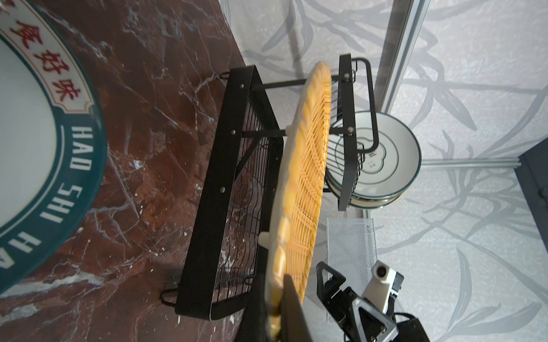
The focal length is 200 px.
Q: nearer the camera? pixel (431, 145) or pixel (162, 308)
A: pixel (162, 308)
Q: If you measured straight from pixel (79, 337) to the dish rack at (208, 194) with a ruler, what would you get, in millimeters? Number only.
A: 178
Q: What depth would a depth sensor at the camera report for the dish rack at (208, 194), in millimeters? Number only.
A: 300
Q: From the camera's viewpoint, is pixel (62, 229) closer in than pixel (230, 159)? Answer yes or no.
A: Yes.
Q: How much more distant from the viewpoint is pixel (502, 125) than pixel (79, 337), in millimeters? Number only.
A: 484
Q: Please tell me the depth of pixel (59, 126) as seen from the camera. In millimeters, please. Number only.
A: 158
